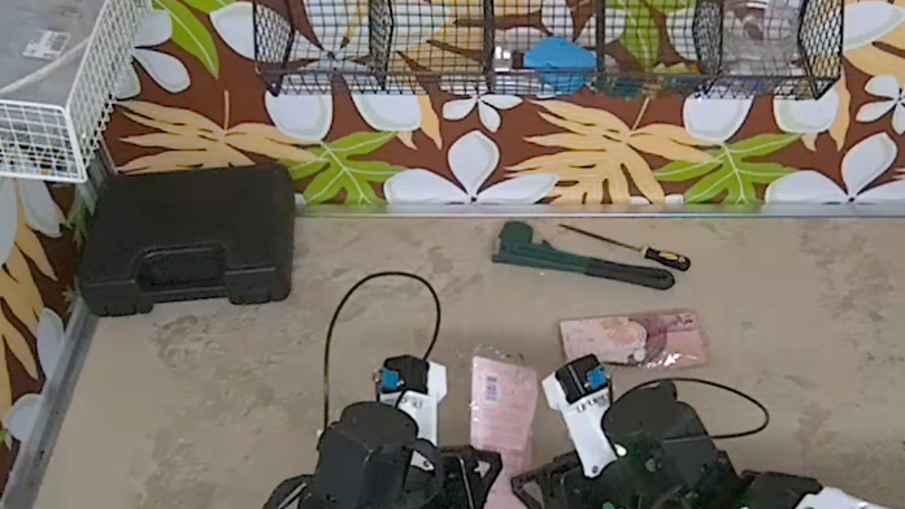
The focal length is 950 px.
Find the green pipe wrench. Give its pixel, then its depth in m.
(516, 243), 1.182 m
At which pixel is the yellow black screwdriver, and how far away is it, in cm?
(664, 257), 117.2 cm
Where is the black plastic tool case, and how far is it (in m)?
(172, 234), 1.196 m
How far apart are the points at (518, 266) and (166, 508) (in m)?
0.482
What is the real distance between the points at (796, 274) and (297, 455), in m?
0.632
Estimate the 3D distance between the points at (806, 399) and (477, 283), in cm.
40.7
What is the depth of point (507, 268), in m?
1.172
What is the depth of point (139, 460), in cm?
100.8
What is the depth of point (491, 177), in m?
1.241
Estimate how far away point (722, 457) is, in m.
0.682
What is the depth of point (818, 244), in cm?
120.5
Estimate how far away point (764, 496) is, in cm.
65.6
